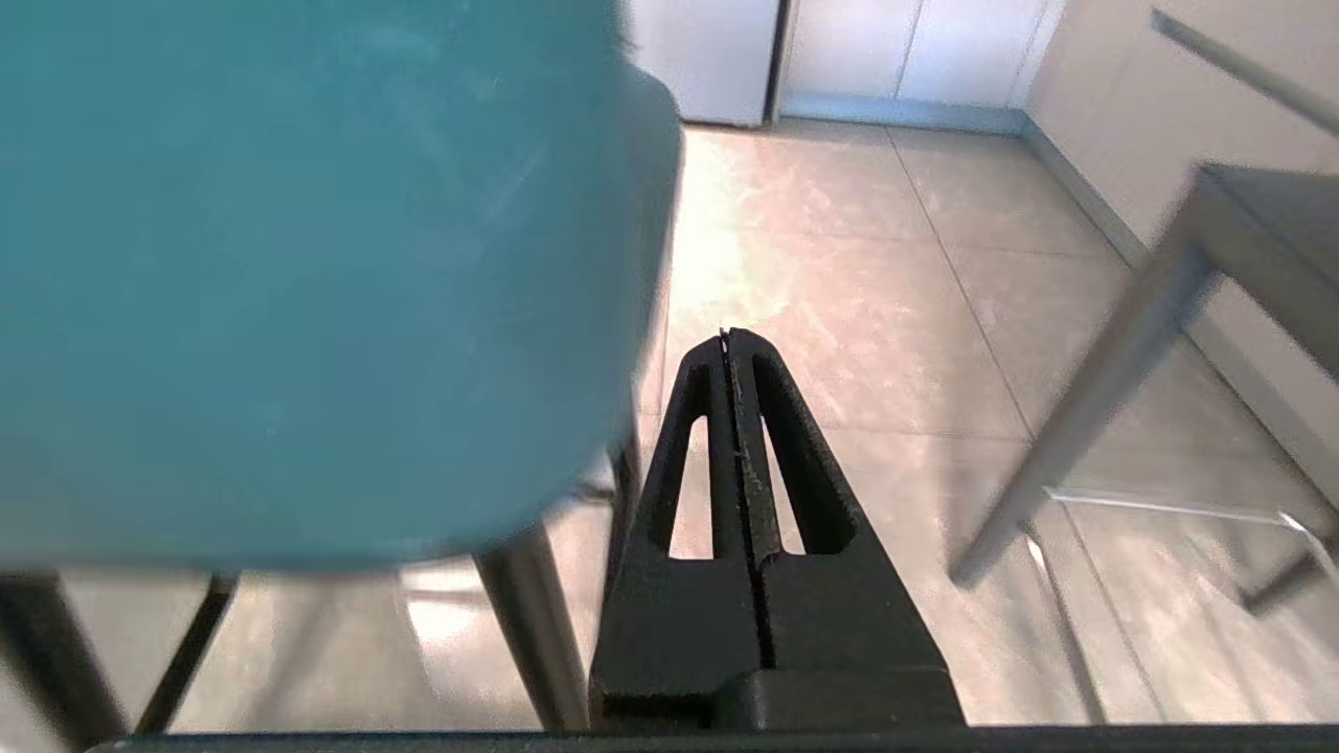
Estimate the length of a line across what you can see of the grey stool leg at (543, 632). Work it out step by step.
Real span ~ 3.8 cm
Opposite edges: (509, 645), (570, 623)
Apparent span = sqrt((570 - 509)**2 + (645 - 623)**2) = 65 px
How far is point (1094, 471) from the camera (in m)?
1.084
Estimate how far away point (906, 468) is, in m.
1.060
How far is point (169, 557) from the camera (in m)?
0.226
